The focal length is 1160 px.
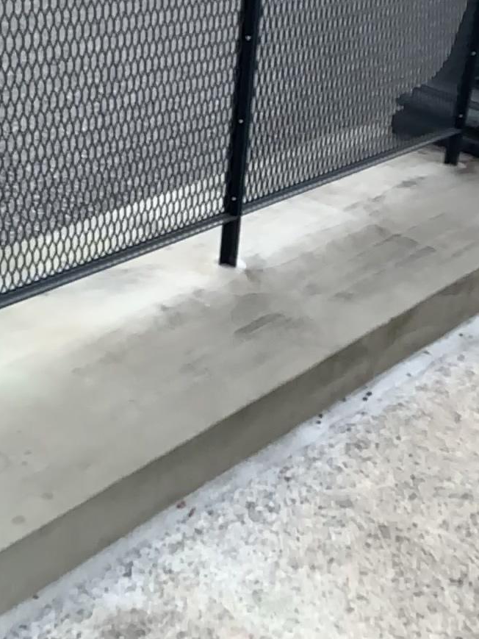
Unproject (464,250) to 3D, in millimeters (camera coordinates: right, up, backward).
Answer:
(602, 185, -3065)

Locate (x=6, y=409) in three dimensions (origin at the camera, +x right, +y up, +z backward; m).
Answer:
(-0.44, -0.17, -2.23)

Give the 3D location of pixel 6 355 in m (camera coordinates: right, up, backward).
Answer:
(-0.48, -0.07, -2.40)

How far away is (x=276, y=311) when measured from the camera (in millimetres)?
2692

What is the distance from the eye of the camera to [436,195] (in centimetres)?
338

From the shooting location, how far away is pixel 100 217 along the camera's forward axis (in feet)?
7.98

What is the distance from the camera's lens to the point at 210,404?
2.32 m

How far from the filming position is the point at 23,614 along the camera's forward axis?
77.4 inches

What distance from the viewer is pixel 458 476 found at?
2.42m

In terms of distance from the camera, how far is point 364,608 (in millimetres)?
2043

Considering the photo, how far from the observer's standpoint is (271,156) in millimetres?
2868

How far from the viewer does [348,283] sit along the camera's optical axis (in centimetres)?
284
